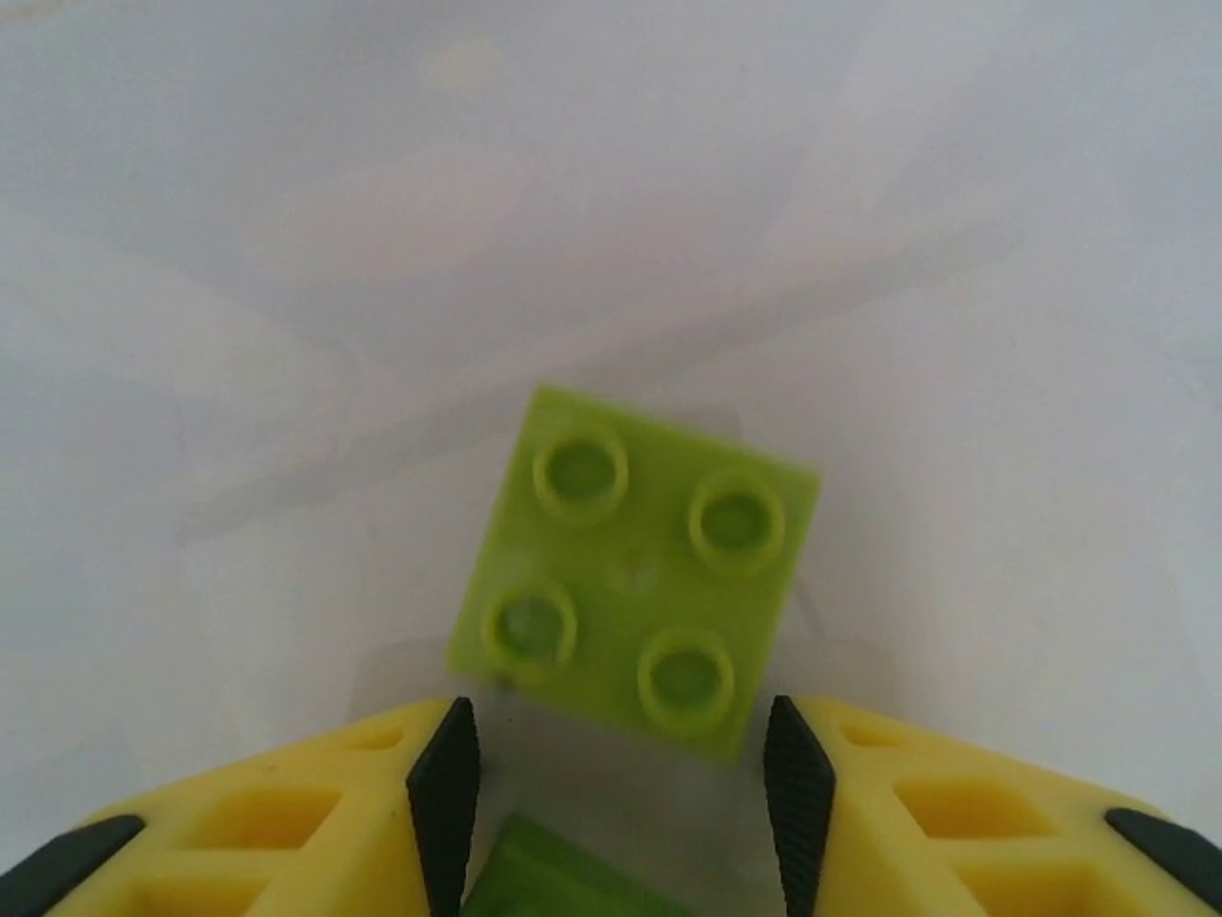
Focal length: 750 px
Query: How wide do my fingers need to spread to hold the small green brick at (642, 543)?
Result: 3.0 centimeters
